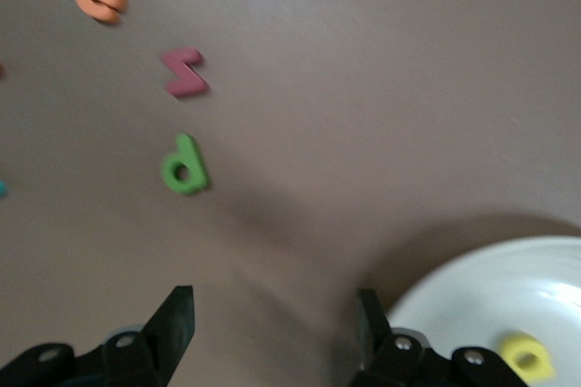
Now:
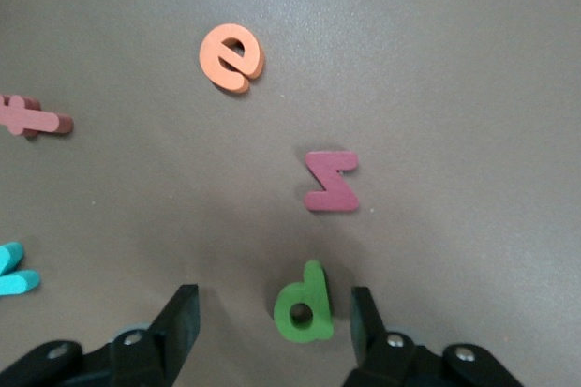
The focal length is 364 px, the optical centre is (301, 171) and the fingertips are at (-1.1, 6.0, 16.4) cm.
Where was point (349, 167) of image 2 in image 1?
[192, 58]
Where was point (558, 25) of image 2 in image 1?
out of view
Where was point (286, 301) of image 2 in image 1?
[167, 164]
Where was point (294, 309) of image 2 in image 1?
[175, 169]
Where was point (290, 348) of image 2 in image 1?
[178, 196]
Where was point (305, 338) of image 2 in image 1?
[187, 188]
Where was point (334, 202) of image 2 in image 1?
[188, 87]
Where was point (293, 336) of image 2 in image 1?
[179, 188]
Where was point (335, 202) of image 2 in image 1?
[188, 87]
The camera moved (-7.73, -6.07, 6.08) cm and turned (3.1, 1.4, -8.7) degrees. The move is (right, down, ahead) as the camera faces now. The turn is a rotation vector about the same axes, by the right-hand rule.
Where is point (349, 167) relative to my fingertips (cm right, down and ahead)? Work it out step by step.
In image 1: (192, 58)
Lens distortion: small
Without the rotation = (192, 58) rotated by (-3.1, -1.4, 8.7) degrees = (201, 63)
Parallax in x = 201 - 349 = -148 px
Pixels from centre = 201 - 301 = -100 px
Depth = (focal length * move right - pixels from centre * move ahead) / parallax = (364 * (-7.73) - (-100) * 6.08) / (-148) = (-2813.72 - (-608)) / (-148) = -2205.72 / (-148) = 14.9 cm
Right of the camera = (x - centre x) * depth / focal length = (349 - 301) * 14.9 / 364 = 2.0 cm
Down from the camera = (y - centre y) * depth / focal length = (167 - 171) * 14.9 / 364 = -0.2 cm
Offset = (right, down, depth) - fingertips = (2.0, -0.2, 14.9) - (-1.1, 6.0, 16.4) = (3.1, -6.2, -1.5) cm
Between the fingers? no
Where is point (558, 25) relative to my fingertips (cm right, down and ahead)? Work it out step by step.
In image 1: out of view, so can't triangulate
Estimated depth ~ 14.6 cm
Right of the camera = (x - centre x) * depth / focal length = (558 - 301) * 14.6 / 364 = 10.3 cm
Down from the camera = (y - centre y) * depth / focal length = (25 - 171) * 14.6 / 364 = -5.9 cm
Offset = (right, down, depth) - fingertips = (10.3, -5.9, 14.6) - (-1.1, 6.0, 16.4) = (11.4, -11.9, -1.8) cm
Between the fingers? no
